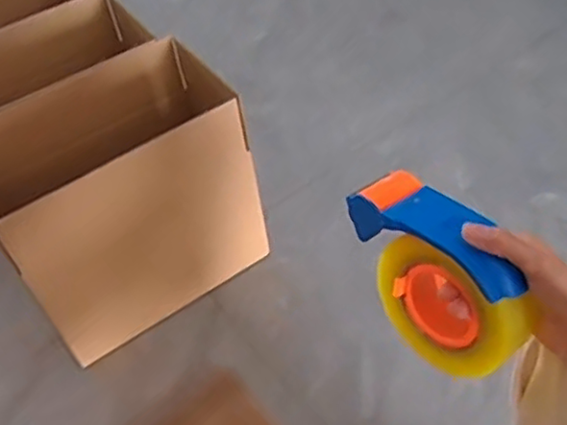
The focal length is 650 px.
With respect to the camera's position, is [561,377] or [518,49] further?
[518,49]

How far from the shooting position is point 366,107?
1346mm

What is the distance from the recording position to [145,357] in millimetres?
980

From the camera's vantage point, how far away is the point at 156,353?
0.982m

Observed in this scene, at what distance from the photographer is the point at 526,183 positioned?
118.5 cm

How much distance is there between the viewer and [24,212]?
91.3 cm

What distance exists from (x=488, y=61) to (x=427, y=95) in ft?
0.488

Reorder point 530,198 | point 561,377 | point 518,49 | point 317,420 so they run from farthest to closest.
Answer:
point 518,49 > point 530,198 > point 317,420 > point 561,377

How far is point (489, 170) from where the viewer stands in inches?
48.14

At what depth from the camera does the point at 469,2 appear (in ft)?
4.677

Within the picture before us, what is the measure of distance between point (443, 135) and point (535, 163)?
0.597 ft

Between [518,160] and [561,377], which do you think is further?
[518,160]

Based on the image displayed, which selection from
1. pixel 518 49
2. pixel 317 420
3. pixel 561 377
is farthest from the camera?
pixel 518 49

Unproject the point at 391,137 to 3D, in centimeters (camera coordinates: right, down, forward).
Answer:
(21.8, -15.2, 131.6)

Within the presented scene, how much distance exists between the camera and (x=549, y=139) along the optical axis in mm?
1222

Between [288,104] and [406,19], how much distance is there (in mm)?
372

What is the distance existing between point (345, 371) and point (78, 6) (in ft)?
2.270

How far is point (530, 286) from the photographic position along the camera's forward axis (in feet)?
1.559

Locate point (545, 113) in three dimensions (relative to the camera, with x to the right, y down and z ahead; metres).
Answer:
(0.513, -0.194, 1.277)

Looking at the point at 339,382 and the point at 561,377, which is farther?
the point at 339,382

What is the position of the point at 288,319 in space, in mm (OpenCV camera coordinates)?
(8, 166, 1017)

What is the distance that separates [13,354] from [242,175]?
420 mm

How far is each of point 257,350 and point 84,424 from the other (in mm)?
273
